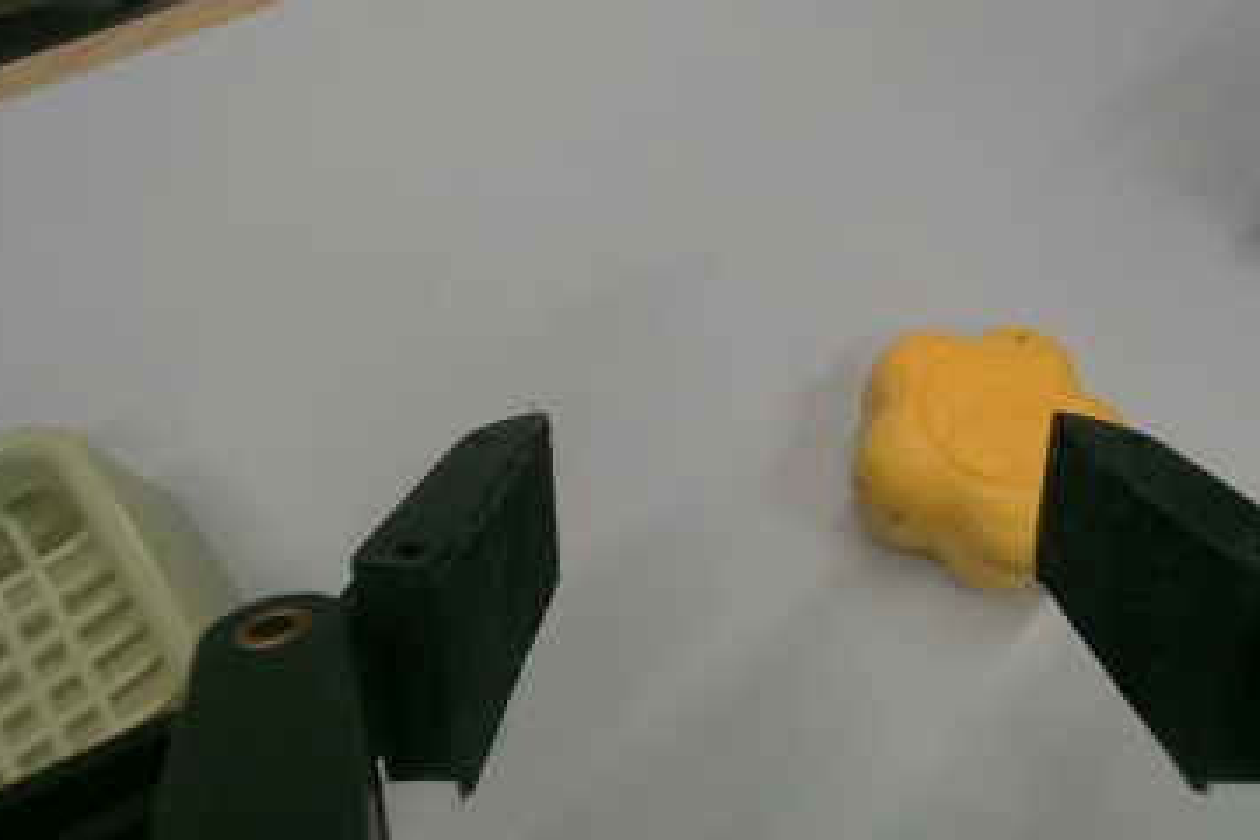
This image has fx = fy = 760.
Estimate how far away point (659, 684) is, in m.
0.171
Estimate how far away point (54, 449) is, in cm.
16.9
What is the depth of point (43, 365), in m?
0.221
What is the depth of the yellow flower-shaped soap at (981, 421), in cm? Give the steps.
Actual span ≈ 6.1 cm
Edge pixels: (911, 546), (1033, 330)
Span in pixels = √((1033 - 911)² + (546 - 330)²) = 248 px
Depth = focal length · actual span / span in pixels = 760 · 6.1 / 248 = 18.7 cm
